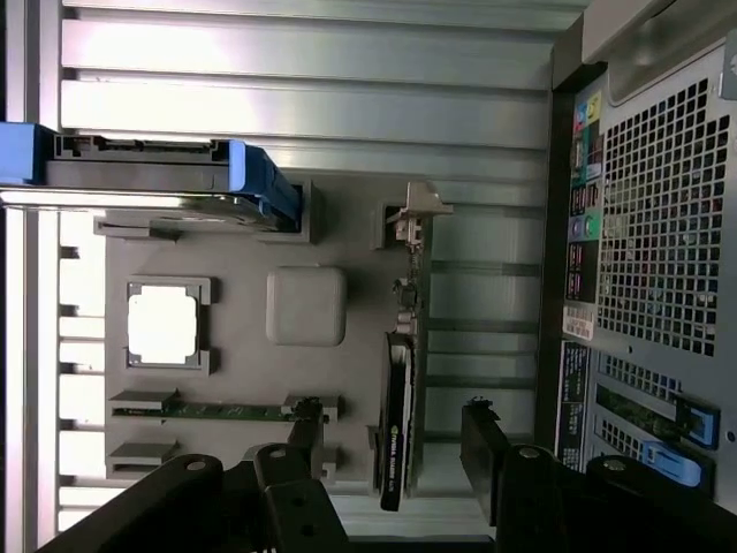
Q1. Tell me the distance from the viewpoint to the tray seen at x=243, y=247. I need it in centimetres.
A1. 30.4 cm

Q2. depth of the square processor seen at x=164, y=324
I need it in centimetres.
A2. 29.0 cm

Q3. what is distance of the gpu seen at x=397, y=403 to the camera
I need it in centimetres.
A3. 23.4 cm

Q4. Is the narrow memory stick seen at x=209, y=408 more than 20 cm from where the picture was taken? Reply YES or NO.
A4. YES

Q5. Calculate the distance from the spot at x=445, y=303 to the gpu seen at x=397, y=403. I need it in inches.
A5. 4.0 in

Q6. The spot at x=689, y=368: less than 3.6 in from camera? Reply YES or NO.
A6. NO

